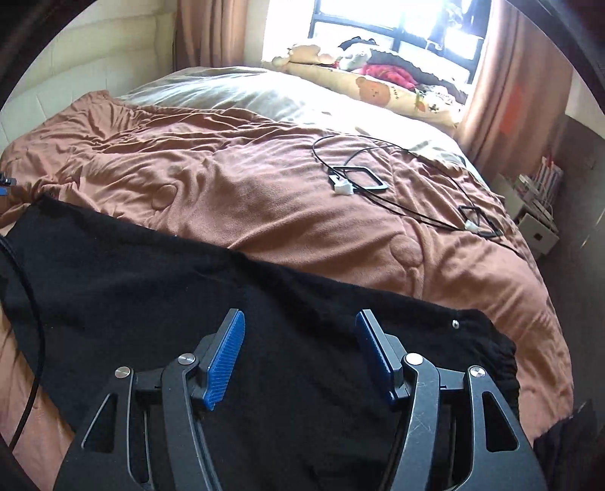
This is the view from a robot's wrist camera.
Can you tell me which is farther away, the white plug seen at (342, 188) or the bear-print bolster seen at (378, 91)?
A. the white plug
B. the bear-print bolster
B.
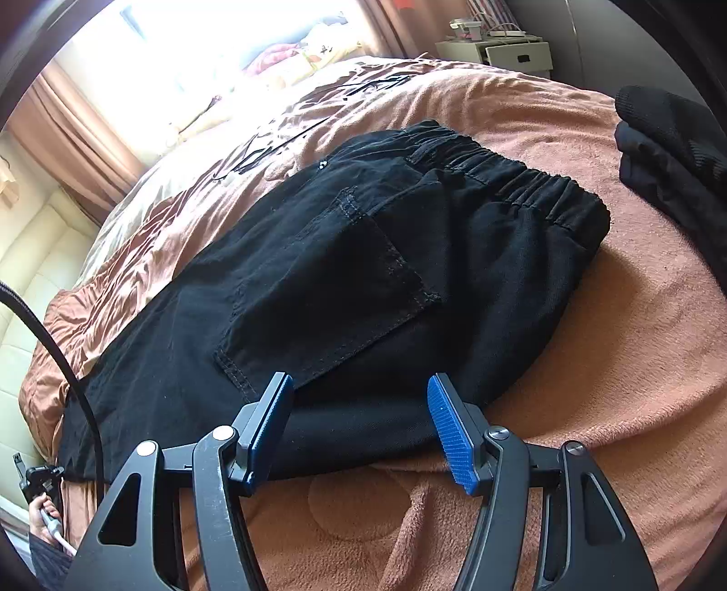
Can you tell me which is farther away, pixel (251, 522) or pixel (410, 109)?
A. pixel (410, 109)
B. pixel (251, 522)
A.
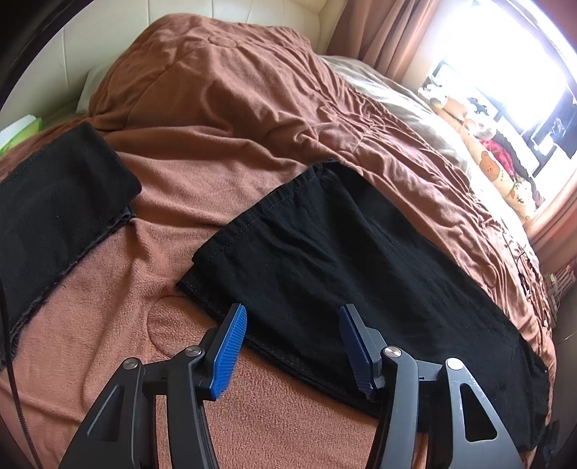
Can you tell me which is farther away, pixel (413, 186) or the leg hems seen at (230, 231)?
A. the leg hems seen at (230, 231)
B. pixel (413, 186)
B.
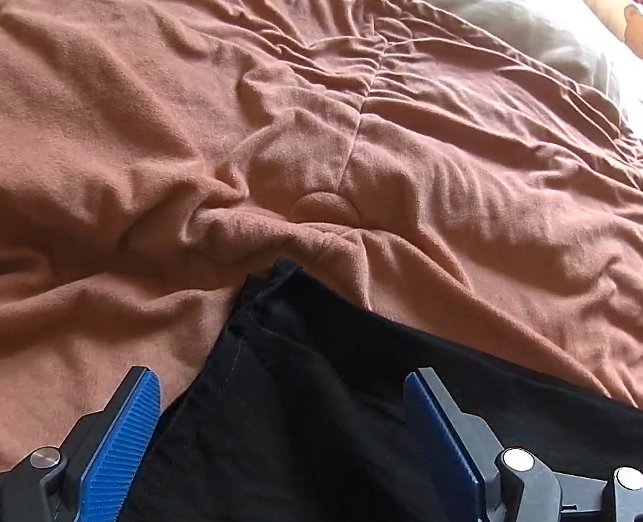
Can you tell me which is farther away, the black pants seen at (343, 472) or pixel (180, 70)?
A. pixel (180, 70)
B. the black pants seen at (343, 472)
A.
